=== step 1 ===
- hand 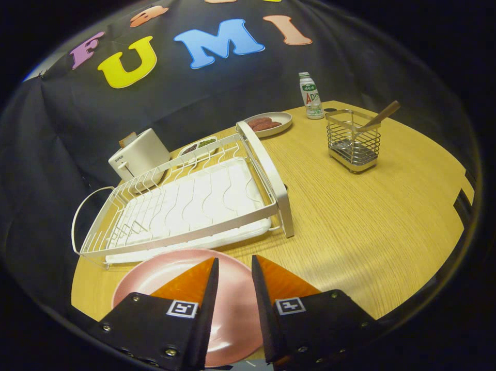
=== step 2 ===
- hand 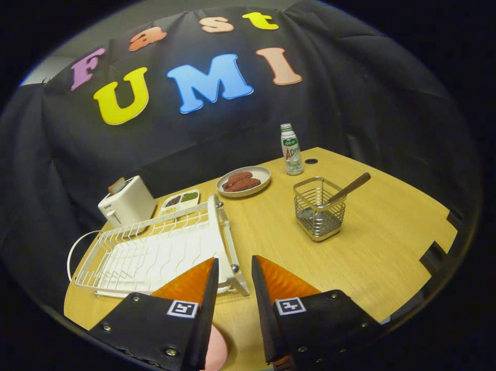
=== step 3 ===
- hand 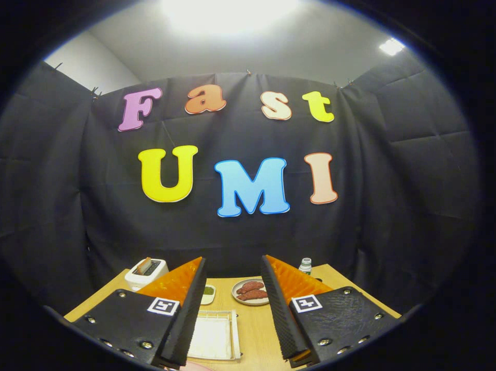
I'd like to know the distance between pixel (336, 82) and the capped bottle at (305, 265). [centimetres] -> 140.3 centimeters
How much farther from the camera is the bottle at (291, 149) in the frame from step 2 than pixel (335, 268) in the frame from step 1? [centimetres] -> 39.3 centimeters
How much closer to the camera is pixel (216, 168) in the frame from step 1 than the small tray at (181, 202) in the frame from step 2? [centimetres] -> 16.7 centimeters
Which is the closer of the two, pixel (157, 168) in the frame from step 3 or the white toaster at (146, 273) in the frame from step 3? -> the white toaster at (146, 273) in the frame from step 3
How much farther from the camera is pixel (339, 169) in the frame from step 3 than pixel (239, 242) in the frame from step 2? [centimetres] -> 51.8 centimeters
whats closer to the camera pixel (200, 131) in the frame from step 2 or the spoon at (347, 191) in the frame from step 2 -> the spoon at (347, 191) in the frame from step 2
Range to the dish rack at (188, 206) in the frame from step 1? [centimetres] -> 32.5 centimeters
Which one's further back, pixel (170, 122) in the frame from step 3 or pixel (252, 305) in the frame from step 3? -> pixel (170, 122) in the frame from step 3
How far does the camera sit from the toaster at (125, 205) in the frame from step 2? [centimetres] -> 41.5 centimeters
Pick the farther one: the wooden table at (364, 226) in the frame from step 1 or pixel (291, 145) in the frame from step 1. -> pixel (291, 145) in the frame from step 1
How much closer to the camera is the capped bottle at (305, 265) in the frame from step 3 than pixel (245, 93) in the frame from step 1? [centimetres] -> 13.3 centimeters
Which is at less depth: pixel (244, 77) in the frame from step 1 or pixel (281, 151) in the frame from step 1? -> pixel (281, 151) in the frame from step 1
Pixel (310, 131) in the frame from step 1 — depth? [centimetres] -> 46.8 centimeters
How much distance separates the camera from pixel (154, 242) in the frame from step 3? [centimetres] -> 72.5 centimeters
